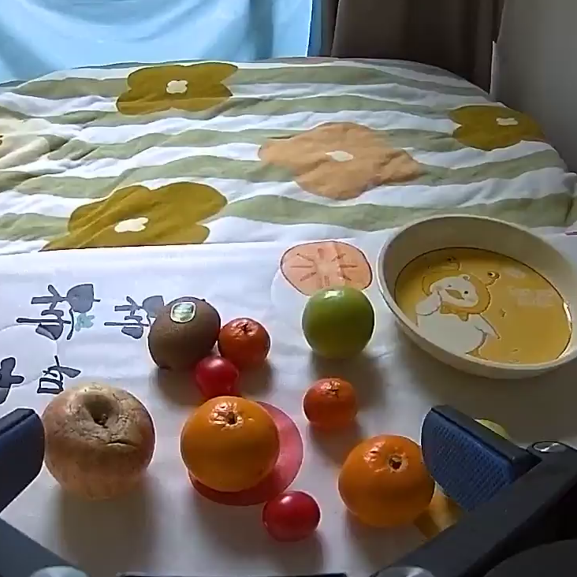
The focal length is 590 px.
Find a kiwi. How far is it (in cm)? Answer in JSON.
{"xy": [184, 333], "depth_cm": 42.0}
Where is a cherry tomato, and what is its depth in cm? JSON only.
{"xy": [292, 515], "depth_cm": 31.6}
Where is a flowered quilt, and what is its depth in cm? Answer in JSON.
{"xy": [164, 143], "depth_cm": 110.9}
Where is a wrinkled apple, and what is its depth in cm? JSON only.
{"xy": [98, 439], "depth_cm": 31.6}
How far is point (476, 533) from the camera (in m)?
0.070
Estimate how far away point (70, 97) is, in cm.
130.6
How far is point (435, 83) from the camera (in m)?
1.345
